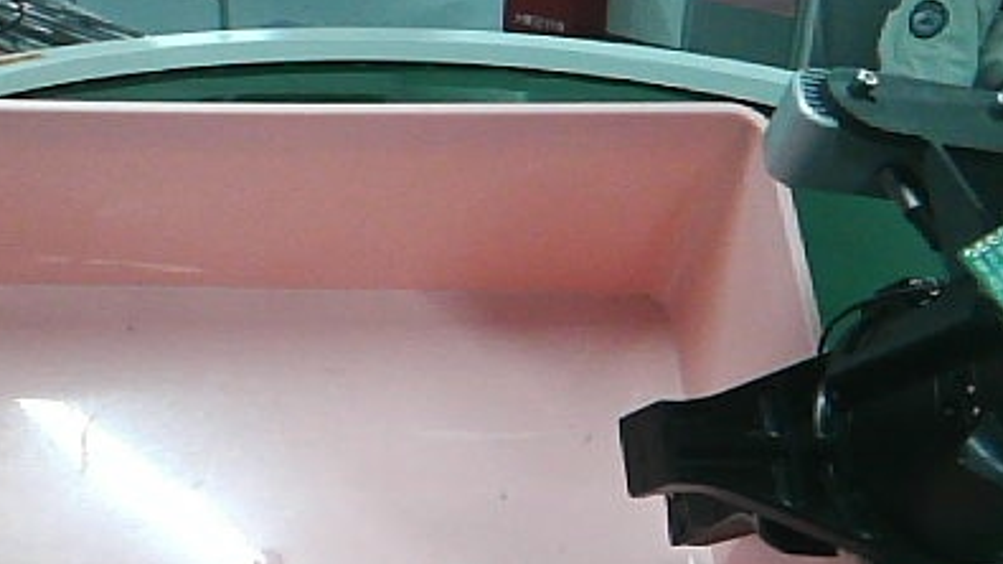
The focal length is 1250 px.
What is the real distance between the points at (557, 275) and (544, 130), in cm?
8.1
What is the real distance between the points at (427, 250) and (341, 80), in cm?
136.4
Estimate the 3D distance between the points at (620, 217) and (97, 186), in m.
0.182
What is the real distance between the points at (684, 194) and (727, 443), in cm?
15.2
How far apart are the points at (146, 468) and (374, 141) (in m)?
0.138
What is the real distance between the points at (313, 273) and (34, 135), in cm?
11.9
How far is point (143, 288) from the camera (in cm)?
47.2
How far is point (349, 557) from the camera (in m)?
0.418
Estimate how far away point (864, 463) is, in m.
0.307
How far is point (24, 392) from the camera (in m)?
0.447
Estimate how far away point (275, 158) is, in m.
0.412
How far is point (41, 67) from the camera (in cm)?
166.0
